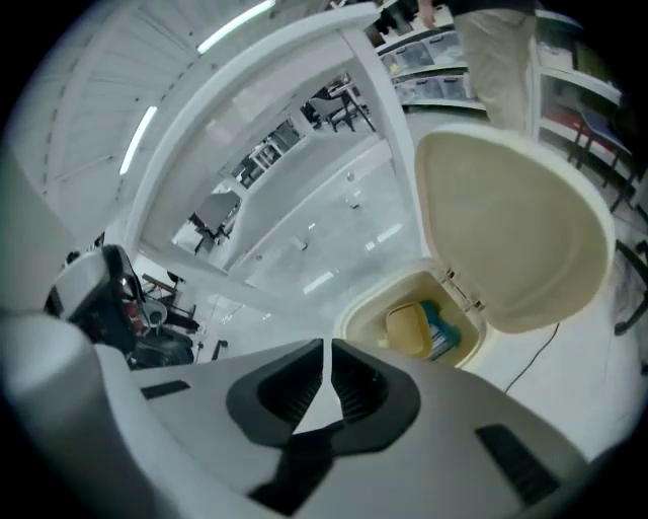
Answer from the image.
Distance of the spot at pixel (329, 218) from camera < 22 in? nope
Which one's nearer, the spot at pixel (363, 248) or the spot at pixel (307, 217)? the spot at pixel (307, 217)
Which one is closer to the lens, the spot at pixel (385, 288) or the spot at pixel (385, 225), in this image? the spot at pixel (385, 288)
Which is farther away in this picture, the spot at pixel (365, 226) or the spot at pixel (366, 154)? the spot at pixel (365, 226)
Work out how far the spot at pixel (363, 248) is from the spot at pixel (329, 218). around 18.5 in
